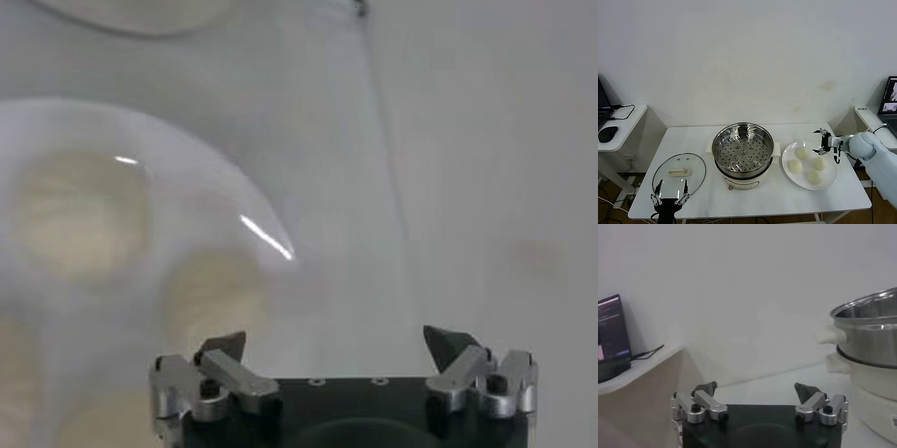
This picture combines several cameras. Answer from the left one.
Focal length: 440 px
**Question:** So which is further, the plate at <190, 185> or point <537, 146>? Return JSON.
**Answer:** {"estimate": "point <537, 146>"}

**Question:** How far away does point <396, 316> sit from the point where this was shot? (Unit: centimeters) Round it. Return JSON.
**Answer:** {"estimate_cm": 47}

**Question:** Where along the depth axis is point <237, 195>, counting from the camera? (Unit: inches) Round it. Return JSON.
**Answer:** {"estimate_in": 14}

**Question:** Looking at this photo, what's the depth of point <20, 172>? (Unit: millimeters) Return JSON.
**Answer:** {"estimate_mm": 273}

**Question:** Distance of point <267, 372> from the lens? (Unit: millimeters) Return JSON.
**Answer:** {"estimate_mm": 343}

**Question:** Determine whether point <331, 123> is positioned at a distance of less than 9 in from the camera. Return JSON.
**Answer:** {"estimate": false}

